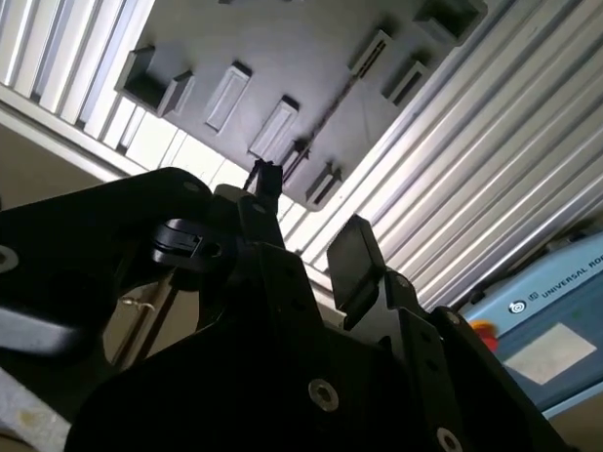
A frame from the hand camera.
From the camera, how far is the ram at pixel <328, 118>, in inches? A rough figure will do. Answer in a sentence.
Seen from the camera, the ram at pixel <328, 118> lies at a depth of 13 in.
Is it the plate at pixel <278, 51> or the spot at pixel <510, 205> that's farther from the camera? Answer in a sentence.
Measured from the camera, the farther of the plate at pixel <278, 51> and the spot at pixel <510, 205> is the spot at pixel <510, 205>.
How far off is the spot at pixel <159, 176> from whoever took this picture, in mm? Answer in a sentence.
The spot at pixel <159, 176> sits 102 mm from the camera.
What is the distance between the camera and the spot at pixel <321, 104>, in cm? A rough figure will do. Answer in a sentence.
The range from the camera to the spot at pixel <321, 104> is 32 cm.
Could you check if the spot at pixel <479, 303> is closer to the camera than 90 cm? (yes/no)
yes
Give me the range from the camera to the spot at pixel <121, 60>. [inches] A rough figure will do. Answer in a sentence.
Relative to the camera, the spot at pixel <121, 60> sits at a depth of 12 in.
